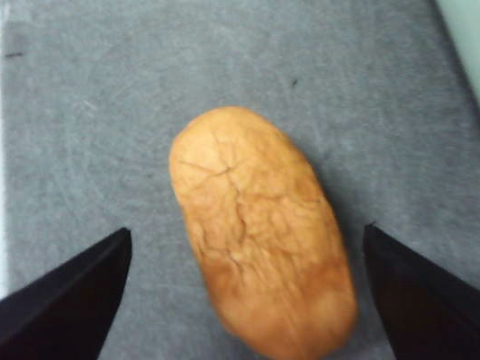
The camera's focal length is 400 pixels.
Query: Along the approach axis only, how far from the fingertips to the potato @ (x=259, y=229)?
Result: 0.7 cm
